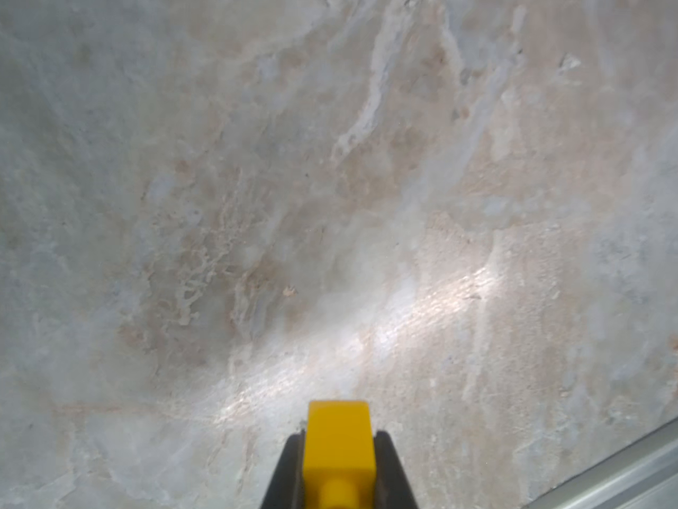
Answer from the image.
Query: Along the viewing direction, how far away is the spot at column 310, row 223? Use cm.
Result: The camera is 15.2 centimeters from the spot at column 310, row 223.
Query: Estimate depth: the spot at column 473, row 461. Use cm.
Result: The depth is 18.1 centimeters.
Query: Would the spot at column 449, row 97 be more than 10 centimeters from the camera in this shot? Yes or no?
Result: Yes
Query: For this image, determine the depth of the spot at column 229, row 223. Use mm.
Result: The camera is 148 millimeters from the spot at column 229, row 223.
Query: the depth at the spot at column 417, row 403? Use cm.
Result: 17.2 centimeters from the camera.
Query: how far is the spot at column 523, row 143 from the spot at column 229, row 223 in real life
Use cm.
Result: Approximately 13.3 centimeters.
